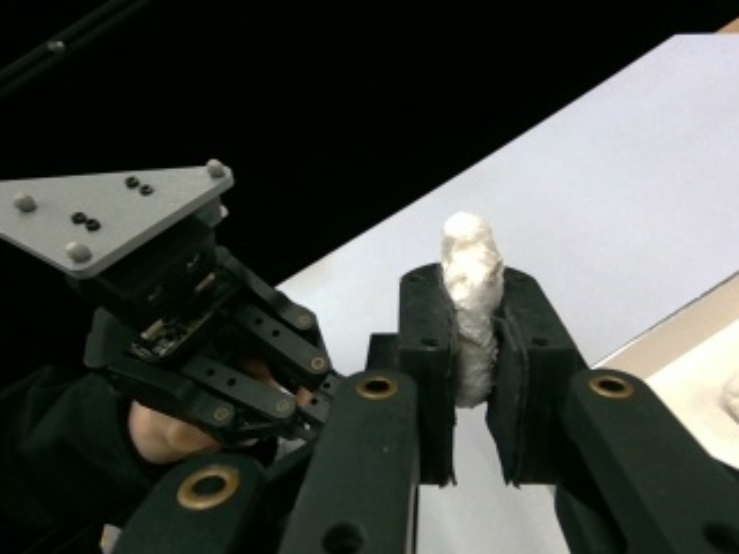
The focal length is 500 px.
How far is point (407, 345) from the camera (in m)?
0.08
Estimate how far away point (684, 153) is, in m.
0.35
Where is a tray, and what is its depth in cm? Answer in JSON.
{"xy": [735, 328], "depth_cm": 21.9}
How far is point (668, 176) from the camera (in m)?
0.34
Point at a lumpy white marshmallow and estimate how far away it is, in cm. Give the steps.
Location: (472, 264)
Opposite edges: (472, 215), (472, 405)
Apparent span = 405 − 215 = 190 px
Real span ≈ 3.8 cm
Distance = focal length × real span ÷ apparent span = 500 × 3.8 ÷ 190 = 10.0 cm
